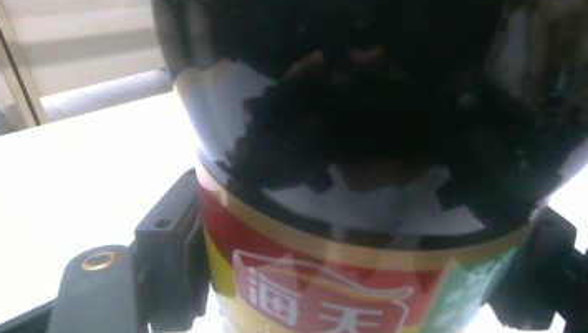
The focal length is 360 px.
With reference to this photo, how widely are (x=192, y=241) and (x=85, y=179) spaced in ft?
0.659

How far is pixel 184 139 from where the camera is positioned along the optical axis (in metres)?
0.288

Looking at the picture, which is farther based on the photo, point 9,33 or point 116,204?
point 9,33

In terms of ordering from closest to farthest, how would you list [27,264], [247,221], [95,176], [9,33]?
[247,221] → [27,264] → [95,176] → [9,33]

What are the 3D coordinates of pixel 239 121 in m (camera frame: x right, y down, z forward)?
(-0.007, -0.006, 0.049)

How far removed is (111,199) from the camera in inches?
8.93

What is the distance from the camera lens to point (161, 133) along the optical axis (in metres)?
0.293

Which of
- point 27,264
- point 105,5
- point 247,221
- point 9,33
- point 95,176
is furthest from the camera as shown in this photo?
point 105,5

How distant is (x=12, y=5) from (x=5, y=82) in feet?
0.766

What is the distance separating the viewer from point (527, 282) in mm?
73

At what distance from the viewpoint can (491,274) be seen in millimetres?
60

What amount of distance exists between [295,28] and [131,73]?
1.545 m

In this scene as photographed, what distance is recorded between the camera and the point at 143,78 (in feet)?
5.021

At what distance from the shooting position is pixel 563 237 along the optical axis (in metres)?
0.068

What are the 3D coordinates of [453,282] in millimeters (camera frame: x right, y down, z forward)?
(26, 19, 58)

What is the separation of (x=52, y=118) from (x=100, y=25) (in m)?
0.372

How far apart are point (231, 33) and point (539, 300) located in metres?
0.080

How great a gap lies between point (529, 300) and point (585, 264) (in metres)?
0.015

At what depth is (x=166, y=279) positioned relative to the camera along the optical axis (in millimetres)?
73

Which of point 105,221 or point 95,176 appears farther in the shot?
point 95,176

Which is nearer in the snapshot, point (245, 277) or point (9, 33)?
point (245, 277)

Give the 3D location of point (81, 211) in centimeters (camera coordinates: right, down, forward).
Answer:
(-12.7, 2.7, 21.7)

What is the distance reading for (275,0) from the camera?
3.8 centimetres
